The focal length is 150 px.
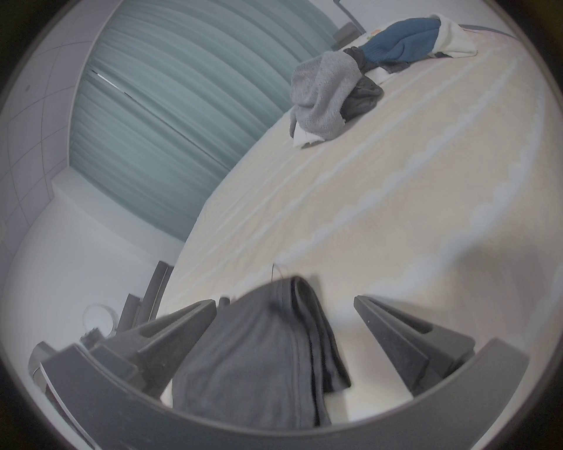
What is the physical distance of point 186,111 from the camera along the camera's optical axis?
104.5 cm

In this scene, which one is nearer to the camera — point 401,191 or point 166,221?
point 401,191

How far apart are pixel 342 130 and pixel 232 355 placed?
33.7cm

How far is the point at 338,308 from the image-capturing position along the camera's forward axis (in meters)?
0.098

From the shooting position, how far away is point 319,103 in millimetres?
191

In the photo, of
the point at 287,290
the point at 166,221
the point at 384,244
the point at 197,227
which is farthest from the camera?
the point at 166,221

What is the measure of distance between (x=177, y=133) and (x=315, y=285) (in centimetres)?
177.0

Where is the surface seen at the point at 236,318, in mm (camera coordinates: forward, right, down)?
(145, -49, 101)

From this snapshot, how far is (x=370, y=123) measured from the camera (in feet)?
0.577

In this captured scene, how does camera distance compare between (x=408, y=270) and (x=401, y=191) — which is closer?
(x=408, y=270)

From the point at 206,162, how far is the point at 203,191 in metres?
0.389

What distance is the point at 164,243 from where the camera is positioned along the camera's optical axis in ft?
6.703

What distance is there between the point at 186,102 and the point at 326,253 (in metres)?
1.678

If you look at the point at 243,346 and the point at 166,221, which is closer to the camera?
the point at 243,346

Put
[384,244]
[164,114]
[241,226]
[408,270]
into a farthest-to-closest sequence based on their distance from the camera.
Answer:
[164,114]
[241,226]
[384,244]
[408,270]

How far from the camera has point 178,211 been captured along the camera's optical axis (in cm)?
185.1

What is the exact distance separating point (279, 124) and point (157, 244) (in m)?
2.392

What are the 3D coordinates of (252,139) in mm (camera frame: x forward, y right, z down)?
(1311, -275, -815)

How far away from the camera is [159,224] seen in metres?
1.981

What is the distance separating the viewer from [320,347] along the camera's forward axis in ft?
0.272

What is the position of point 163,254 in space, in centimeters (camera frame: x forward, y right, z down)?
(196.1, -181.3, 44.3)

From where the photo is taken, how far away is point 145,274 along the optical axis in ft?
5.765

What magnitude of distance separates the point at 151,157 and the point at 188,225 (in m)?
1.077
